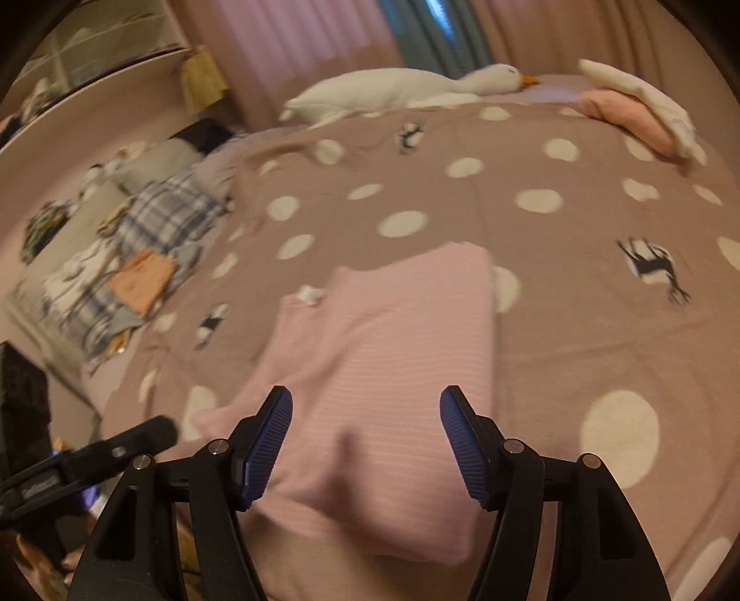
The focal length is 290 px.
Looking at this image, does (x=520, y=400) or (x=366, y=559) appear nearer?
(x=366, y=559)

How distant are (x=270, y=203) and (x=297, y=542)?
641mm

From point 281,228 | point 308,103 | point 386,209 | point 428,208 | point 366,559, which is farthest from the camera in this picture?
point 308,103

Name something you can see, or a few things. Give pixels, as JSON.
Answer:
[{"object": "small white label", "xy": [309, 292]}]

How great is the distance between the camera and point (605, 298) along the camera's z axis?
0.190 m

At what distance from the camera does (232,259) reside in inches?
21.78

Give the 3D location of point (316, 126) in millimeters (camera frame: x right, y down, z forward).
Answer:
(-143, -516, 634)

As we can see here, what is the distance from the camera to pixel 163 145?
95.0 centimetres

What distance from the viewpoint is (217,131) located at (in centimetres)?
114.4

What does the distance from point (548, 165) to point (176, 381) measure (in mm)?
675

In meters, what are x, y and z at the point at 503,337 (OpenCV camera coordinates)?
(0.104, 0.015, 0.206)

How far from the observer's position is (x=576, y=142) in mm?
355

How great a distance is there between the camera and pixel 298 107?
0.633 metres

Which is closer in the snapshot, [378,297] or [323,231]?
[378,297]

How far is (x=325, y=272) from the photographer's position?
37.4cm

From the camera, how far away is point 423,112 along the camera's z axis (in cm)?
54.3

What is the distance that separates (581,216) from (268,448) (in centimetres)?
38.8

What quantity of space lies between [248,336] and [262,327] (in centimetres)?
2.3
